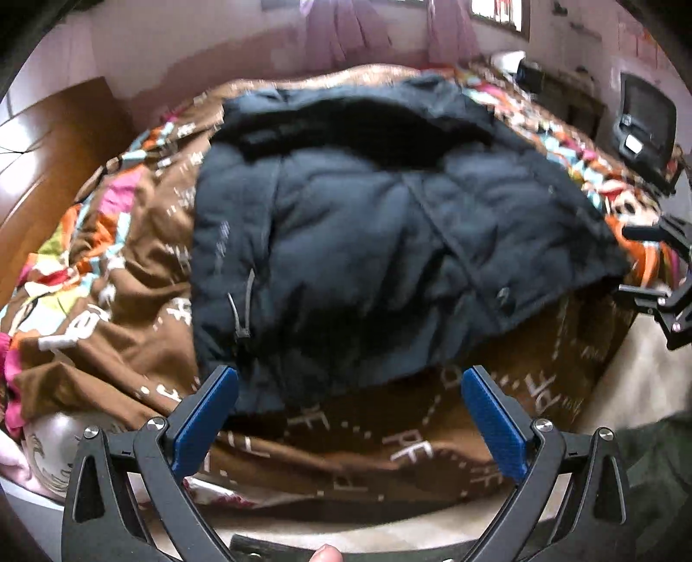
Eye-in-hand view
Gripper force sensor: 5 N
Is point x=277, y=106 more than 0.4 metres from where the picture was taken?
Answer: No
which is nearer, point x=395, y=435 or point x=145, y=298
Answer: Point x=395, y=435
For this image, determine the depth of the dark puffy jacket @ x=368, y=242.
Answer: 0.150 metres
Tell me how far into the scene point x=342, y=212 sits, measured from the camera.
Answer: 0.165 metres
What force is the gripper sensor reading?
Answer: 5 N
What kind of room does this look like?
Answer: A bedroom
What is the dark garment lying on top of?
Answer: A brown patterned blanket
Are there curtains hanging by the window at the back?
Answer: Yes, pinkish-purple curtains hang there.
